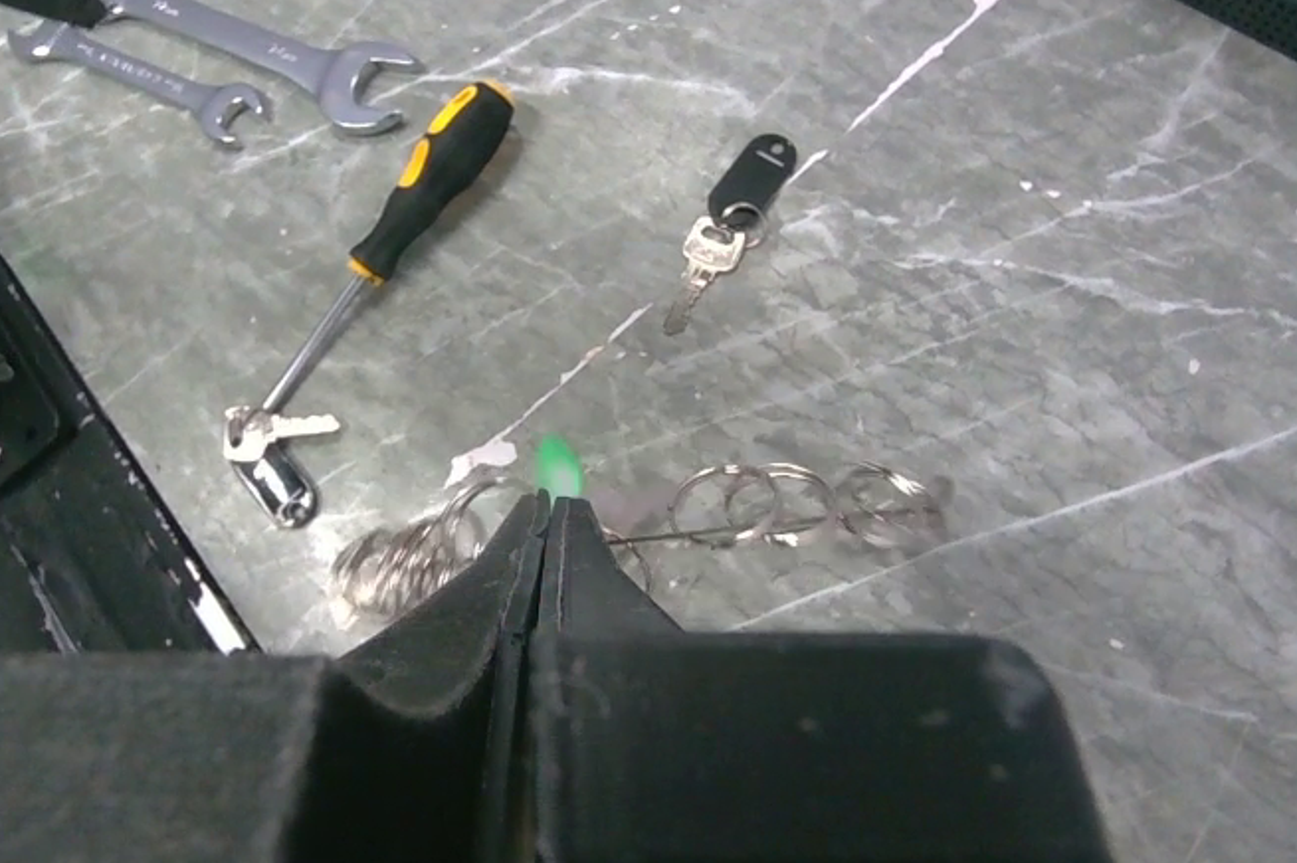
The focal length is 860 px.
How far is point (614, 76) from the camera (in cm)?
39.2
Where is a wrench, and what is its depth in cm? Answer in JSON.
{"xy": [331, 74], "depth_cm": 41.1}
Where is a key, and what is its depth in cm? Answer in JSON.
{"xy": [717, 246], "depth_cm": 36.1}
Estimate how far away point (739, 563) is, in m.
0.33
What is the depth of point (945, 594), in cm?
31.4
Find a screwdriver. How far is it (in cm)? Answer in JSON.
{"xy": [460, 143], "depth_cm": 36.7}
